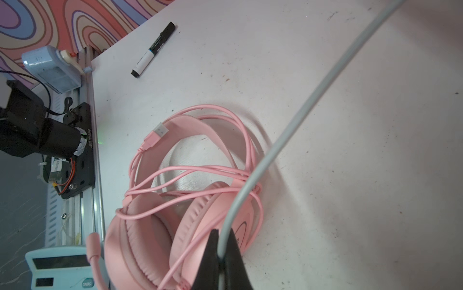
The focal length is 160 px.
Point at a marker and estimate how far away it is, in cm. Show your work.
Location: (166, 33)
Edge pixels: (133, 75), (173, 23)
Size in the image = sqrt((173 - 133)^2 + (75 - 23)^2) = 66 px
True size: about 14.6 cm
Distance from the camera = focal length * true size / size in the image = 160 * 14.6 / 66 = 35.4 cm
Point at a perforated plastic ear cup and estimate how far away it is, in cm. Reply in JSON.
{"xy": [201, 203], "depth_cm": 14.9}
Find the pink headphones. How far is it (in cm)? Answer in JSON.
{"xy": [155, 245], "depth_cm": 15.5}
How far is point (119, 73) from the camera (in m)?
0.397
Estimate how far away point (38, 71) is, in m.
0.362
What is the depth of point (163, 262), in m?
0.152
